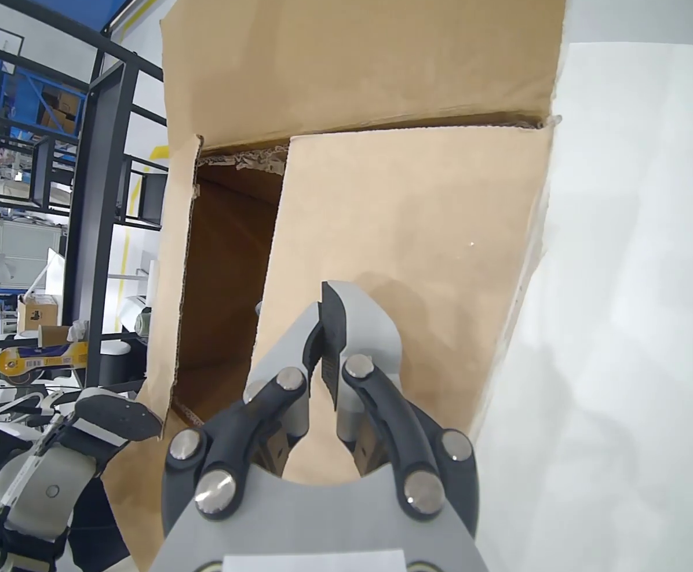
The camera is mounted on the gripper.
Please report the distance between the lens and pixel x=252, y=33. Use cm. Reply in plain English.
16.7 cm or so.
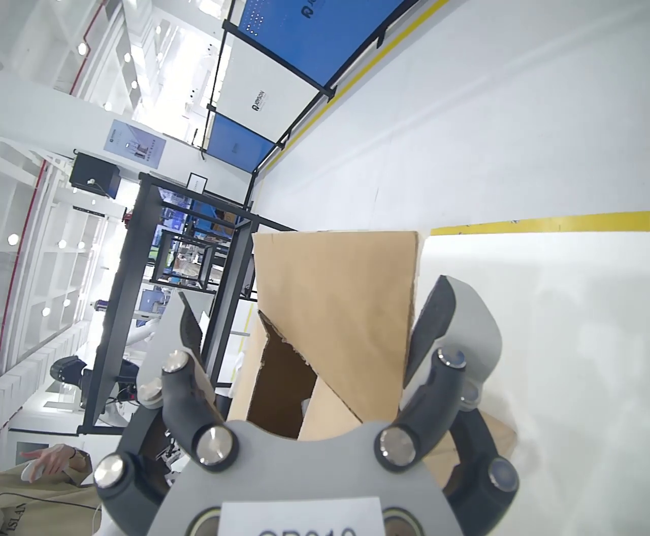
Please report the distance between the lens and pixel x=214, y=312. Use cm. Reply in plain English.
102.7 cm or so.
